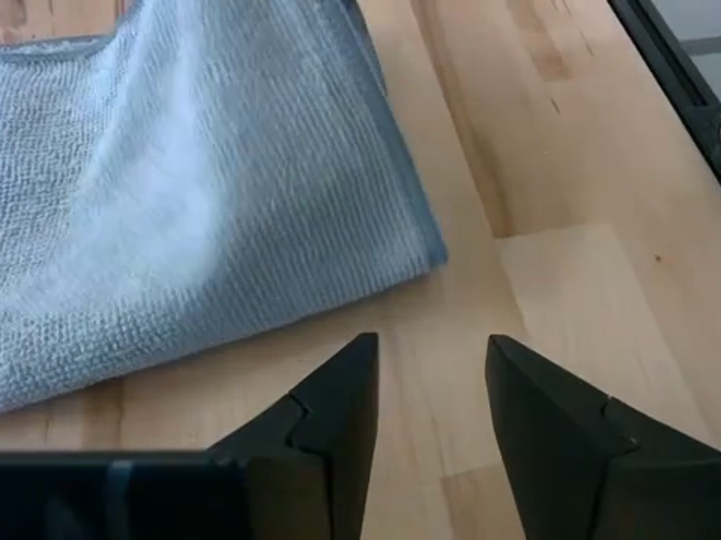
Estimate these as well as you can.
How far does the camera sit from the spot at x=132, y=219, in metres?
I'd estimate 0.157 m.

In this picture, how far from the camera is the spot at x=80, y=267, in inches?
Roughly 6.1 in.

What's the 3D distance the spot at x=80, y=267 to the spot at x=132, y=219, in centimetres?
About 2.1 cm apart.

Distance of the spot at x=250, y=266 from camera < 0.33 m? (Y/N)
Y

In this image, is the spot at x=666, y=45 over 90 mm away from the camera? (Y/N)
Y

